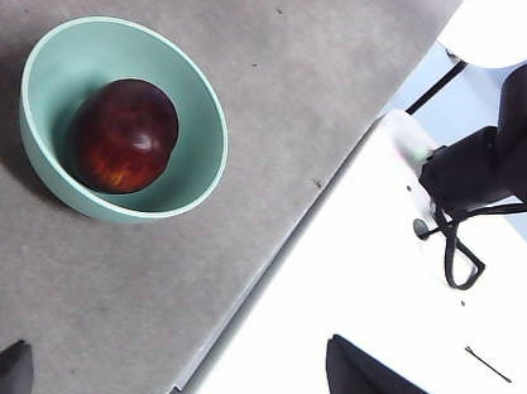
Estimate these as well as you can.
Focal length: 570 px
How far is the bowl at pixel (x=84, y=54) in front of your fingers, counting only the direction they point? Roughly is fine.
24 centimeters

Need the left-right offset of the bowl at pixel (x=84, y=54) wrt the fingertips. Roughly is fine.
Left 6 centimeters

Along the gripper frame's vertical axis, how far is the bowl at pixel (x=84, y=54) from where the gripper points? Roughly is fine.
Up 4 centimeters

